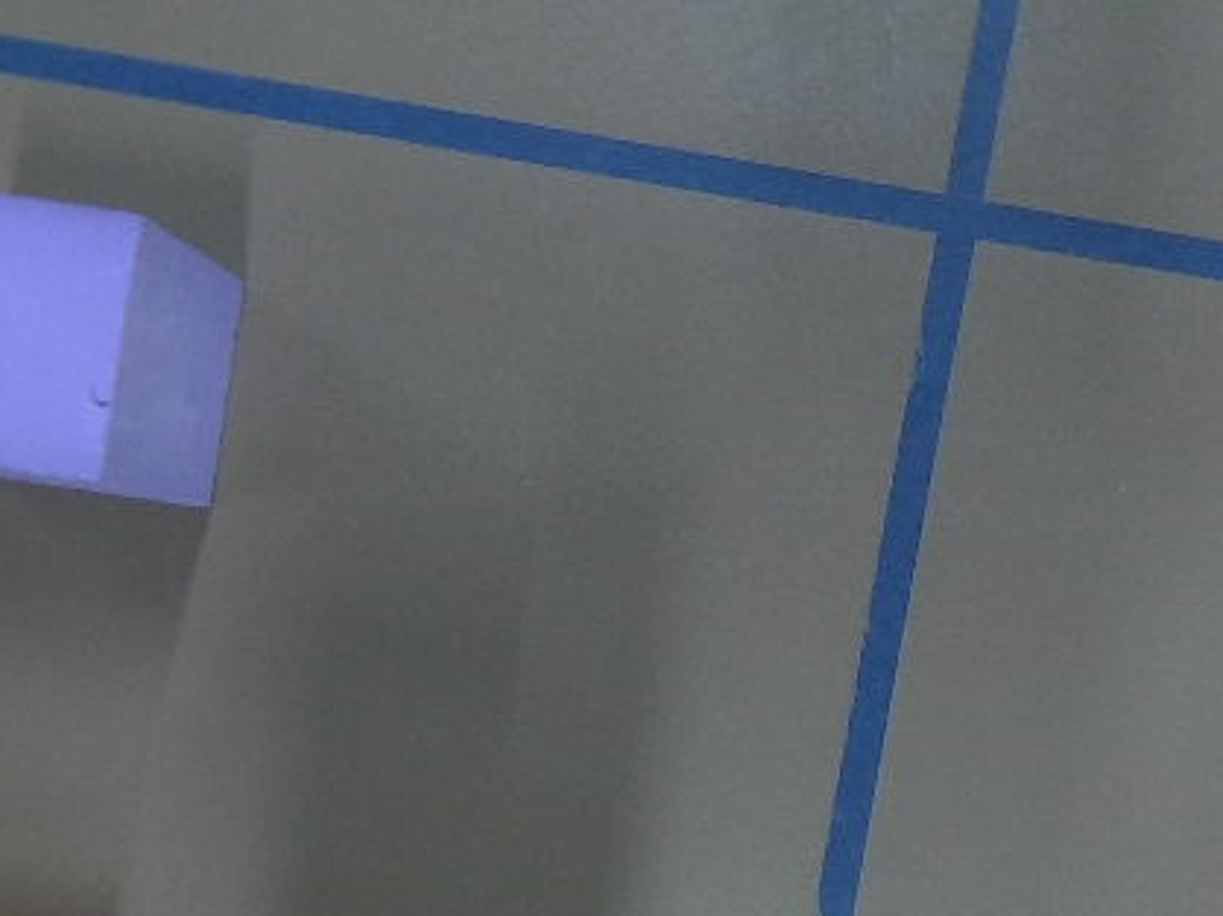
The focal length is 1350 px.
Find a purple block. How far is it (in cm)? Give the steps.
Location: (33, 338)
Endpoints: (20, 476), (63, 204)
Span in the image = sqrt((63 - 20)^2 + (476 - 204)^2) = 275 px
Actual span ≈ 6.1 cm
Depth = focal length * actual span / span in the image = 1350 * 6.1 / 275 = 29.9 cm
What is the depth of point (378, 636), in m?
0.352
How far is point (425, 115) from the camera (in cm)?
35.6
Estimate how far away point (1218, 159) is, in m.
0.351
